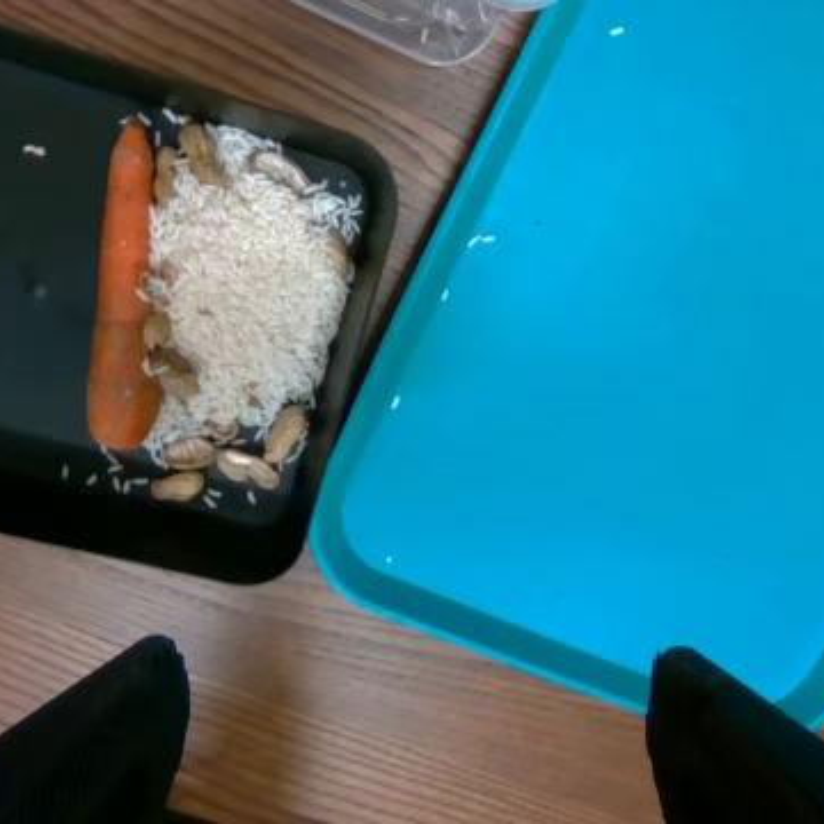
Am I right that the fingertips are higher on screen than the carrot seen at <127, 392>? no
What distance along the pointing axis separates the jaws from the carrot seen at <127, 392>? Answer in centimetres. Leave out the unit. 19.7
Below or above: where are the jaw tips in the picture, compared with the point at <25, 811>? above
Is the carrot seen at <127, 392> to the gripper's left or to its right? left
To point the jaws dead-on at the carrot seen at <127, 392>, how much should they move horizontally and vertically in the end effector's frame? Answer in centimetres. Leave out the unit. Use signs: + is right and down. [-11.6, 5.0]
